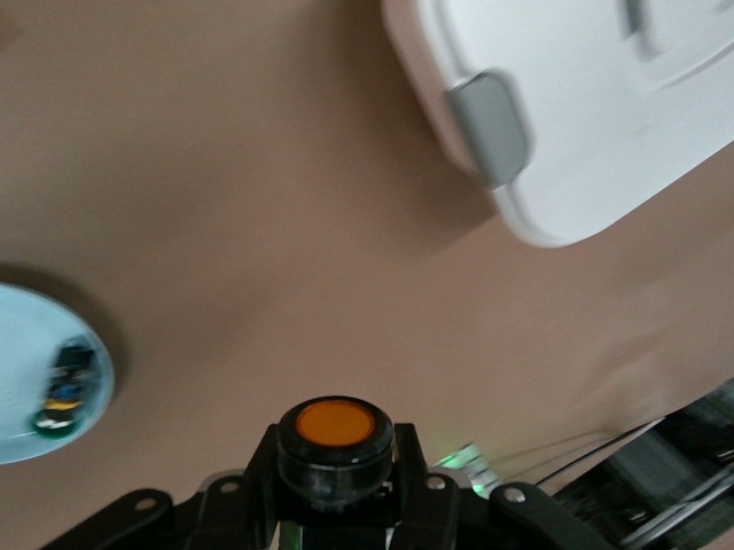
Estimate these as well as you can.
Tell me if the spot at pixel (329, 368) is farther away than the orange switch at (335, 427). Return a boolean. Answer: True
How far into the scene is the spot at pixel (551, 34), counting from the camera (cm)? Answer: 24.1cm
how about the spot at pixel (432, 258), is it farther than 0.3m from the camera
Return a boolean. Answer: True
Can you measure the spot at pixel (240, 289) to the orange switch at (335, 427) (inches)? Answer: 12.2in
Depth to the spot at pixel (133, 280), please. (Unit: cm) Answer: 38.0cm
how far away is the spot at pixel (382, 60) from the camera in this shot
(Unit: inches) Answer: 14.3in
